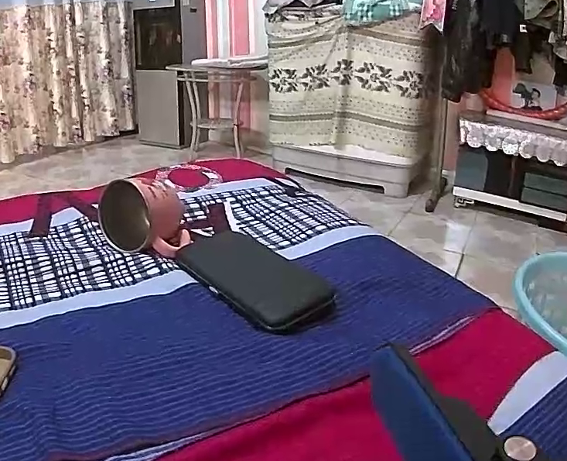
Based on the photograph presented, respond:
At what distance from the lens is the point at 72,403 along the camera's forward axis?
0.285 metres

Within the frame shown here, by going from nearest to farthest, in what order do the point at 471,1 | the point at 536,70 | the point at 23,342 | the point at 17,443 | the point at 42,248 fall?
1. the point at 17,443
2. the point at 23,342
3. the point at 42,248
4. the point at 471,1
5. the point at 536,70

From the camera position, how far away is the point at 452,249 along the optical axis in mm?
1770

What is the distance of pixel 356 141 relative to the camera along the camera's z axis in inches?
88.07

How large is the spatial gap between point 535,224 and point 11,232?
2.163m

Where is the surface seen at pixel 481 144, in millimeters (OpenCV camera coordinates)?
(924, -374, 2043)

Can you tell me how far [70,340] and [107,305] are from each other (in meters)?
0.060

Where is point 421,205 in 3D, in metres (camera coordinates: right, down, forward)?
(0.654, -0.110, 2.179)

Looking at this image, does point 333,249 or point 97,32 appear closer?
point 333,249

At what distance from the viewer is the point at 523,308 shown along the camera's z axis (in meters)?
0.437

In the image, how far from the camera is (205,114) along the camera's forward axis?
2.942m

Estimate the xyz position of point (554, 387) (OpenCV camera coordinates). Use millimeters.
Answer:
(225, 123, 327)

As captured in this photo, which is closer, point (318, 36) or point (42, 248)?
point (42, 248)

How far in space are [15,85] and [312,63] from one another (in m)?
1.679

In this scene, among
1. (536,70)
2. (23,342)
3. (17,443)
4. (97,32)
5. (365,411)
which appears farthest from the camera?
(97,32)

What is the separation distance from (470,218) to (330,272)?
1.790 meters

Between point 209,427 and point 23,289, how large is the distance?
0.248 meters

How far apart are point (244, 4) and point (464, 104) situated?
1.478 m

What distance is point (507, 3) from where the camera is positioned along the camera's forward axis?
1.679 meters

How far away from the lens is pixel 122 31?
2.867m

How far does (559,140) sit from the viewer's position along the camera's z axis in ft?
6.123

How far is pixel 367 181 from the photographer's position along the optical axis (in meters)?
2.285
